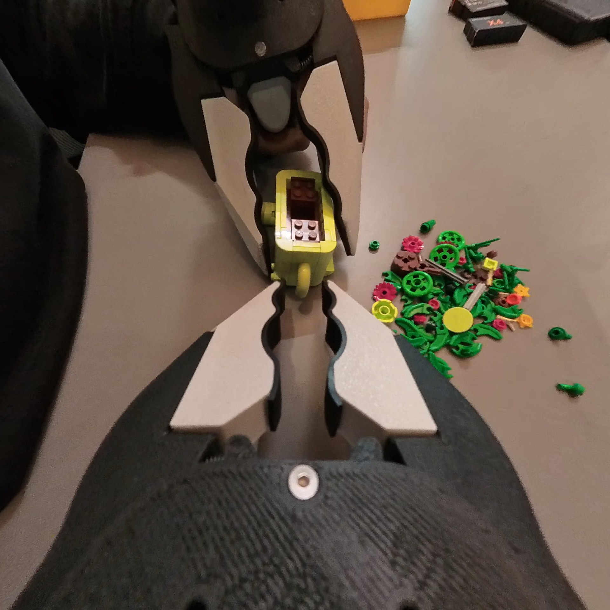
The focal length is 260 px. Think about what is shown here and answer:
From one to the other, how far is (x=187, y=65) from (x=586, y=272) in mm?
279

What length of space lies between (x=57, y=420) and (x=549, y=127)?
45.1 centimetres

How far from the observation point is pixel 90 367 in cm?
16.6

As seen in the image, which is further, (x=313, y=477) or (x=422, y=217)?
(x=422, y=217)

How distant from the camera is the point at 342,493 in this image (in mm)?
48

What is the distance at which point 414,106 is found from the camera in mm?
260

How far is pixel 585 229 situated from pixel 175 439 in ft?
0.942

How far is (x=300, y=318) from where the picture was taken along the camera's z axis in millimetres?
173

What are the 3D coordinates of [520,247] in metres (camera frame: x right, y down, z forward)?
(0.157, -0.042, 0.187)

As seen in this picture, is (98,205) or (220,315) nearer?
(220,315)

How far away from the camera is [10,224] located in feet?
0.496

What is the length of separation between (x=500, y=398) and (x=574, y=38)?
41.9 cm

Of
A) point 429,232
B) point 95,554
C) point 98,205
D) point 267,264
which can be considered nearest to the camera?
point 95,554

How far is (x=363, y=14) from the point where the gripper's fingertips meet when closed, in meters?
0.407

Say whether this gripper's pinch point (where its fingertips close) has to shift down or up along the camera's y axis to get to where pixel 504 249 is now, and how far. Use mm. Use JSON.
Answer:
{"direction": "up", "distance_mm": 26}

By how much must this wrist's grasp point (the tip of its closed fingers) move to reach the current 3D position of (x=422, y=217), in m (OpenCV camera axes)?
(0.093, -0.055, 0.050)

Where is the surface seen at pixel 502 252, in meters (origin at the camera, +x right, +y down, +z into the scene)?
(0.144, -0.039, 0.186)

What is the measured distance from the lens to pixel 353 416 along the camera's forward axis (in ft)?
0.226

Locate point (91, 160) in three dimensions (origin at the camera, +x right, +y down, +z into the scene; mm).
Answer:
(-206, -140, 247)

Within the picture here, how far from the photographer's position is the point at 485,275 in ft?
0.571

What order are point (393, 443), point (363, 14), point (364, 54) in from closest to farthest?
1. point (393, 443)
2. point (364, 54)
3. point (363, 14)

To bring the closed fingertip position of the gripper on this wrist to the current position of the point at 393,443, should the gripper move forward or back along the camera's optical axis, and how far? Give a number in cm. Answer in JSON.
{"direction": "back", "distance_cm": 9.1}

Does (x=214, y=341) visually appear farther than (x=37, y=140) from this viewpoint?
No

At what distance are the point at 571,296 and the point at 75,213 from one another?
1.195 feet

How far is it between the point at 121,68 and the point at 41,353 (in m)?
0.234

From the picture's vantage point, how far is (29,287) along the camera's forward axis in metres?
0.157

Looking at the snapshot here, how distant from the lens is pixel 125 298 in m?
0.185
